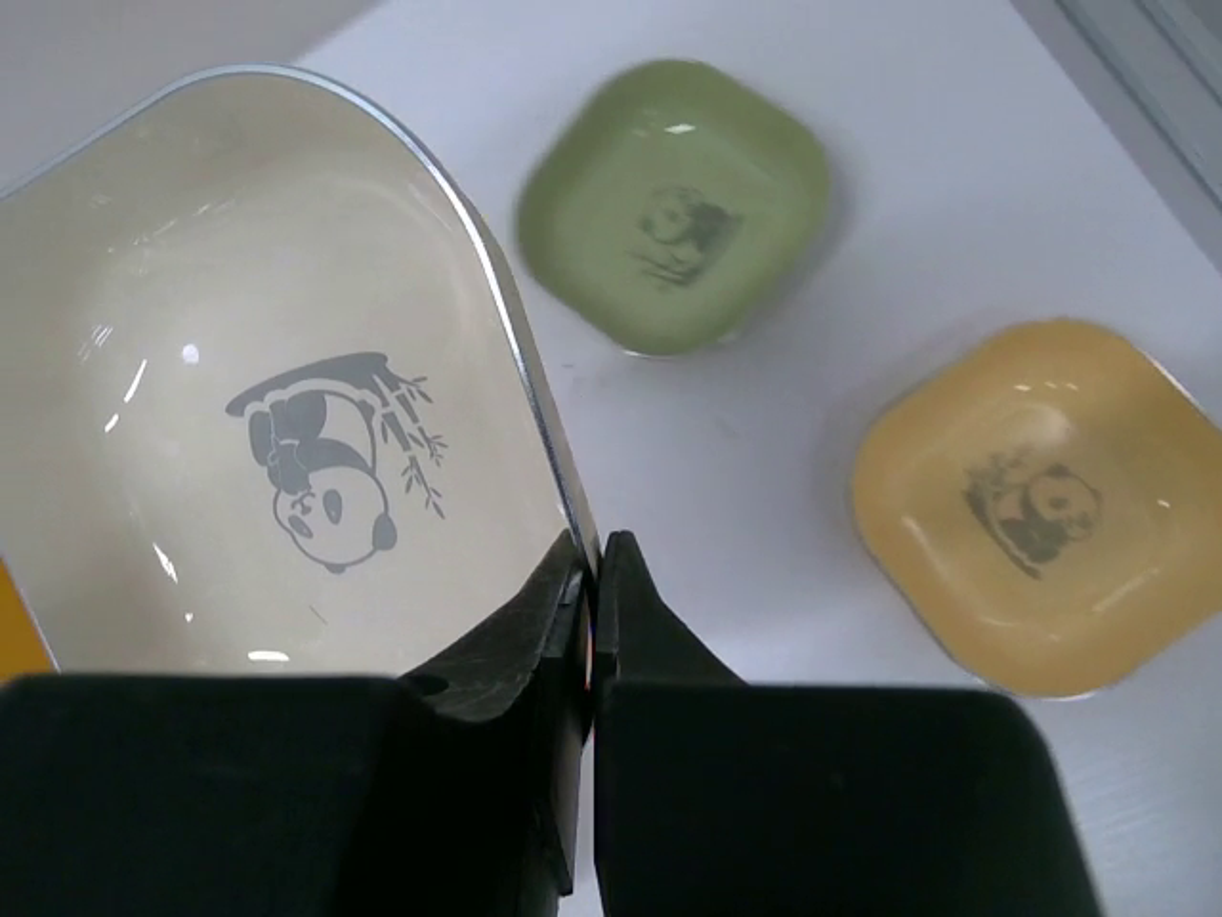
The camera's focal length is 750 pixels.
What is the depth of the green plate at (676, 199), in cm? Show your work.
Physical size ≈ 14.1 cm
Edge pixels: (589, 318), (757, 95)
Size in pixels = √((757 - 589)² + (318 - 95)²) = 279 px
Distance = focal length · physical size / size in pixels = 750 · 14.1 / 279 = 37.9 cm
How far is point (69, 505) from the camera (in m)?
0.19
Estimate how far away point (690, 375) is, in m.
0.39
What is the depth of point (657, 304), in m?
0.40
